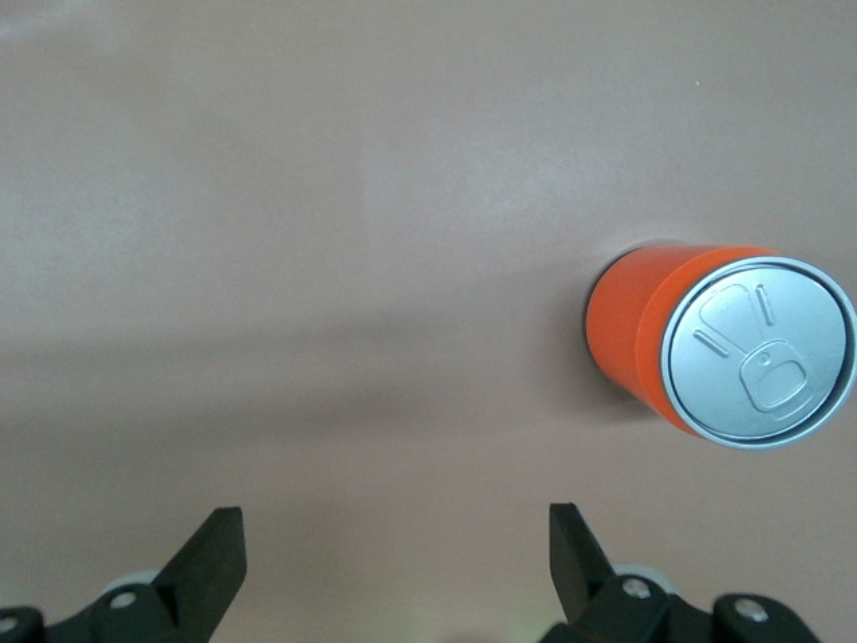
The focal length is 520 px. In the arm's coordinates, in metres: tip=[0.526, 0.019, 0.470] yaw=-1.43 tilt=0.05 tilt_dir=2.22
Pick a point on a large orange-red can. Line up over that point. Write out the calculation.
Large orange-red can: pixel (730, 338)
Going straight down, the gripper lands at: (437, 316)
Offset right in the picture ≈ 0.249 m
Offset up in the picture ≈ 0.007 m (measured in the arm's xy plane; from this camera angle, the point appears below the landing spot)
Picture right, in the arm's axes = (cos(yaw), sin(yaw)) = (cos(-1.43), sin(-1.43)) = (0.140, -0.990)
Picture up, in the arm's axes = (-sin(yaw), cos(yaw)) = (0.990, 0.140)
Move = offset right * picture right + offset up * picture up = 0.249 * (0.140, -0.990) + 0.007 * (0.990, 0.140) = (0.042, -0.246) m
Goal = tip + move = (0.526, 0.019) + (0.042, -0.246) = (0.568, -0.227) m
Length of the move = sqrt(0.042^2 + (-0.246)^2) = 0.250 m
Lined up already (within 0.02 m)? 0.250 >= 0.02, so no
